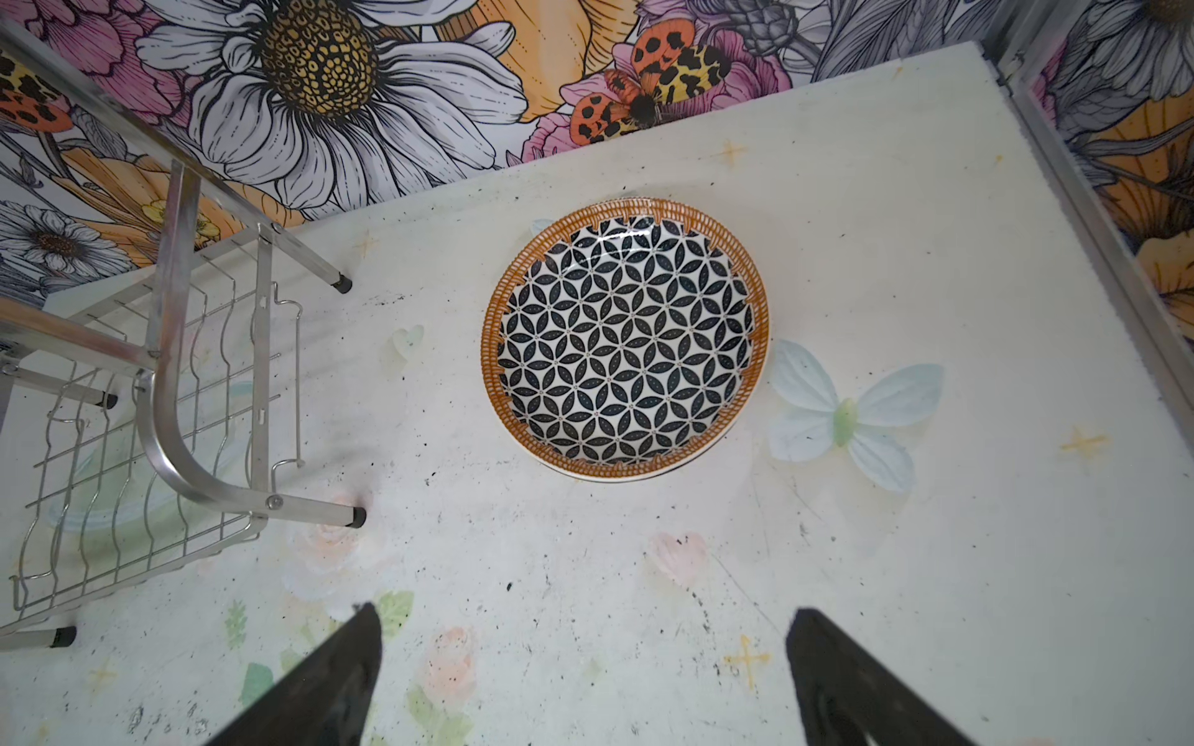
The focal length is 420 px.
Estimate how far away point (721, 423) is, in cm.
25.4
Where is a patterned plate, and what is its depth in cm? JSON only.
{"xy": [624, 337], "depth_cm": 32.1}
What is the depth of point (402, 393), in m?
0.377
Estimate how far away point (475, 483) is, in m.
0.333
